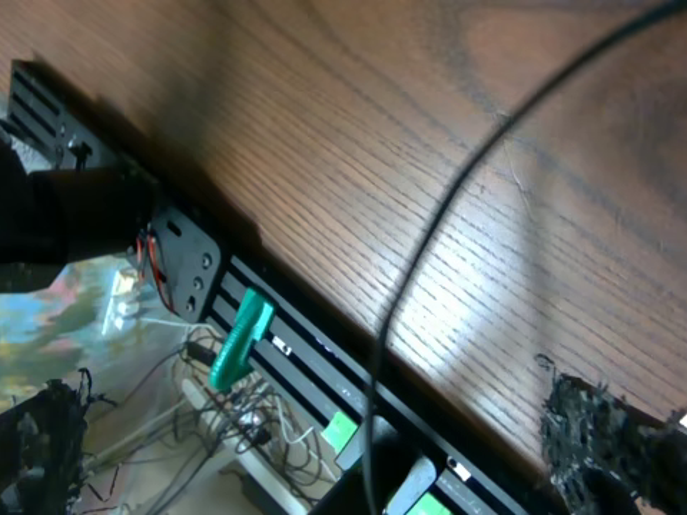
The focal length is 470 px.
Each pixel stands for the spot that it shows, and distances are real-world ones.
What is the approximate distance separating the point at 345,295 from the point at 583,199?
0.432ft

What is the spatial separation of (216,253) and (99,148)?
0.14 m

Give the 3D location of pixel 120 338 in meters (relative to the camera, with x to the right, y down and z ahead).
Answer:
(-0.699, 0.254, 1.401)

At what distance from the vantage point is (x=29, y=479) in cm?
7.7

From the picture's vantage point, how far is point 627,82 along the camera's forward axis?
0.618 ft

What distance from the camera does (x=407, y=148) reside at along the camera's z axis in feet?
0.79

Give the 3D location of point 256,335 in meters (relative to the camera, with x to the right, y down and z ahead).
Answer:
(-0.055, 0.049, 0.288)

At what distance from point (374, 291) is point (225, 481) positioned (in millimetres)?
1805

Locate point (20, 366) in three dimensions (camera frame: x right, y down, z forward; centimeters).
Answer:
(-87.2, 29.7, 117.7)

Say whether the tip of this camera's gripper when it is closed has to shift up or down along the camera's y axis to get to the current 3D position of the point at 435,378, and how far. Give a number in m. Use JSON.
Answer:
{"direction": "down", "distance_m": 0.031}

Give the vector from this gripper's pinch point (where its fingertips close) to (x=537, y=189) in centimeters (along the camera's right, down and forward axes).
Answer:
(9.4, -6.4, 11.8)

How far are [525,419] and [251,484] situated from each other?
71.05 inches

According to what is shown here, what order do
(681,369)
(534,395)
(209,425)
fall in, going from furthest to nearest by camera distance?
1. (209,425)
2. (534,395)
3. (681,369)

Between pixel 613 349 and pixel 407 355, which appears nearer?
pixel 613 349

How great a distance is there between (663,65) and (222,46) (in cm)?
23.1

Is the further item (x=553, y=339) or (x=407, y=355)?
(x=407, y=355)

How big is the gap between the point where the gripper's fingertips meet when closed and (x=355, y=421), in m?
0.18

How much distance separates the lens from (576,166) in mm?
203

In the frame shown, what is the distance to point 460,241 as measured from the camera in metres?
0.23

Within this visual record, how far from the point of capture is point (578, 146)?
0.20 meters

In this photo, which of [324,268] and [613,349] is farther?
[324,268]

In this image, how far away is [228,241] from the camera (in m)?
0.30

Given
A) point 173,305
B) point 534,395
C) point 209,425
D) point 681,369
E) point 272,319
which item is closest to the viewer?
point 681,369

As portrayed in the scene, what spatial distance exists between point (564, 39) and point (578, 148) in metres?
0.04

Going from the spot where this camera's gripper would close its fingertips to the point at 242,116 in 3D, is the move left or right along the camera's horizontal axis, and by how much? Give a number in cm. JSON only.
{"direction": "left", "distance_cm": 5.6}

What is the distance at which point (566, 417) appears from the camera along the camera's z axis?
9.2cm

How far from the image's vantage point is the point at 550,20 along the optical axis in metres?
0.20
